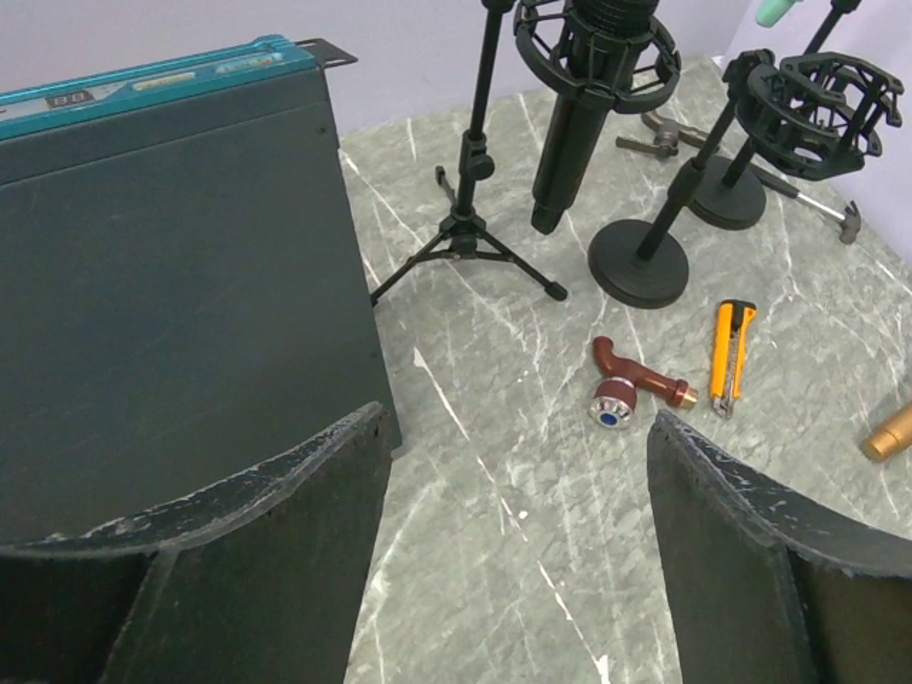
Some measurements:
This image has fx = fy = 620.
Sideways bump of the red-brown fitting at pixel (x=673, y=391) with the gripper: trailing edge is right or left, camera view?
left
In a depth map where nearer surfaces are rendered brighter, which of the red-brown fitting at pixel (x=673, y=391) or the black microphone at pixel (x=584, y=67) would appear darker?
the red-brown fitting
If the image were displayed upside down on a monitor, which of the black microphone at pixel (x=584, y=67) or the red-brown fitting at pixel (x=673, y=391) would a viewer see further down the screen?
the black microphone
